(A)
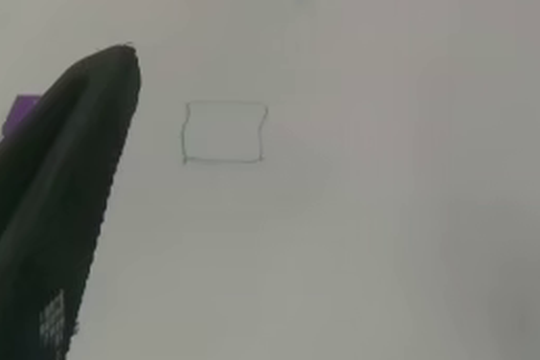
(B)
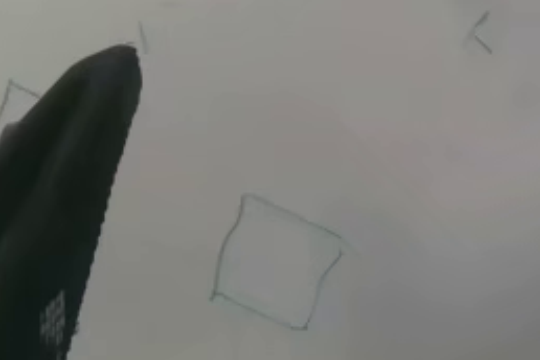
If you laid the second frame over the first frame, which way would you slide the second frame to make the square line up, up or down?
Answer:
up
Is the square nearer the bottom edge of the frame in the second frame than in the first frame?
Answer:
yes
